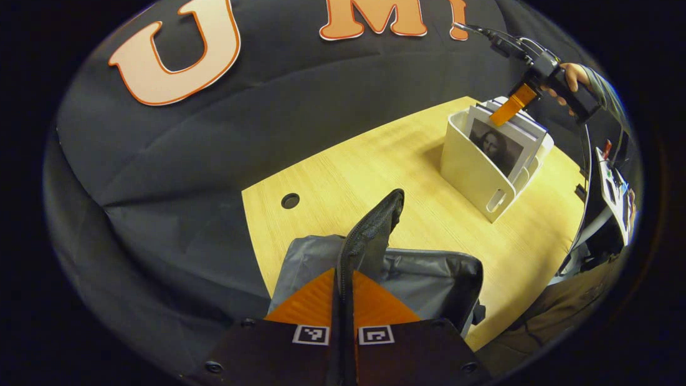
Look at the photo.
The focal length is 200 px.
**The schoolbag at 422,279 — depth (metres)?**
Approx. 0.374 meters.

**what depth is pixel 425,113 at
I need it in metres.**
Approx. 0.795 meters.

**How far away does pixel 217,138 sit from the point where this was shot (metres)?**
Approx. 0.458 meters.

